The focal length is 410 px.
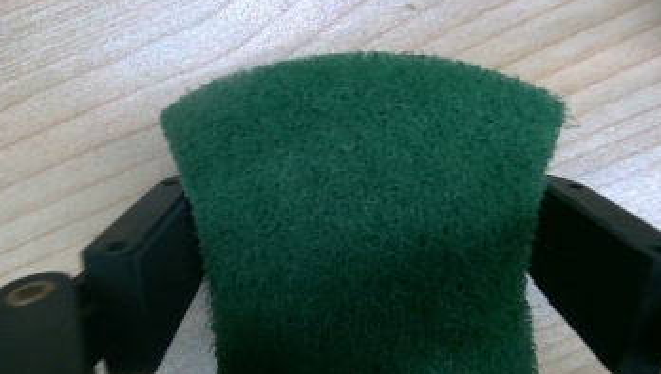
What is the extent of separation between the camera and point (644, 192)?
103 mm

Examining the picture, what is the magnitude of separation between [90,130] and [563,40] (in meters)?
0.12

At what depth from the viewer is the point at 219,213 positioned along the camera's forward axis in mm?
72

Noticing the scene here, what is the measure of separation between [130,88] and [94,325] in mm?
60

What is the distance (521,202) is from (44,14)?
0.381ft

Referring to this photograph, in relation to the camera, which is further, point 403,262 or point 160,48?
point 160,48

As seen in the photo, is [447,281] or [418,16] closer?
[447,281]

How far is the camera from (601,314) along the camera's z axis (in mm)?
71

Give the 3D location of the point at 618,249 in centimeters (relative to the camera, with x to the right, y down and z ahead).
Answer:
(4.6, 1.0, 6.6)

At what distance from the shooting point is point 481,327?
0.07m

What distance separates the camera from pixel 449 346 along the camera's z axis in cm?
7.3

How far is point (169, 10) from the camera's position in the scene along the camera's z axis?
9.9 centimetres

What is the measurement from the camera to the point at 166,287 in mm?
71

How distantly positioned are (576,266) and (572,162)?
37 millimetres

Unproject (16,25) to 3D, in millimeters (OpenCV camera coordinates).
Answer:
(-78, -40, 99)

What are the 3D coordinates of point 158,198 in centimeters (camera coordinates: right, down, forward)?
(-3.3, 0.2, 7.8)

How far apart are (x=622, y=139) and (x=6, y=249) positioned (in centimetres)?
15.7

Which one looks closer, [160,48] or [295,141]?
[295,141]

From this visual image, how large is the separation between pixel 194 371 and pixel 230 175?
0.213ft

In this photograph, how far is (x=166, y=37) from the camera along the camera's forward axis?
10.0cm

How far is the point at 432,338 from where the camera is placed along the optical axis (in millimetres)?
73
